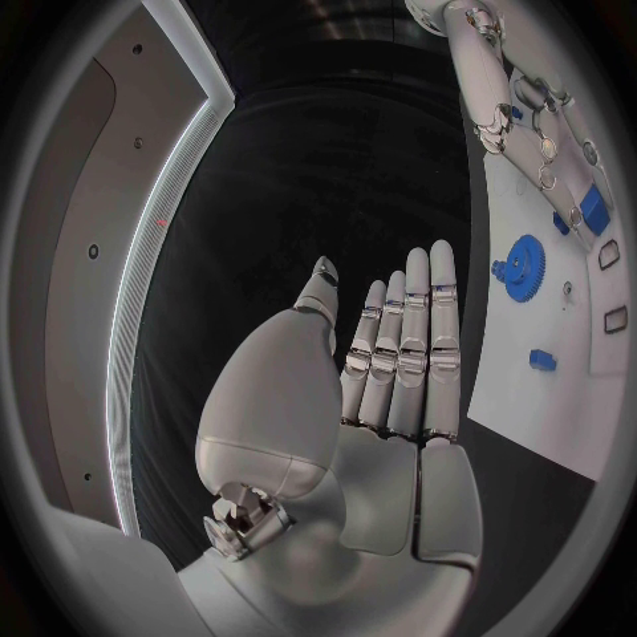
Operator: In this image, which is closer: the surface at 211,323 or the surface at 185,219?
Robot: The surface at 211,323.
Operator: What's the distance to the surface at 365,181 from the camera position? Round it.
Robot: 23 inches.
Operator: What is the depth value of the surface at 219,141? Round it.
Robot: 32 inches.
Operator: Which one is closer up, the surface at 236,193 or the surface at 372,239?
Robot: The surface at 372,239.
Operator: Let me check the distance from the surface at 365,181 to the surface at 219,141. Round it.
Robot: 38 inches.
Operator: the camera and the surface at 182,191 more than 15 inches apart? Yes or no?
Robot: Yes.
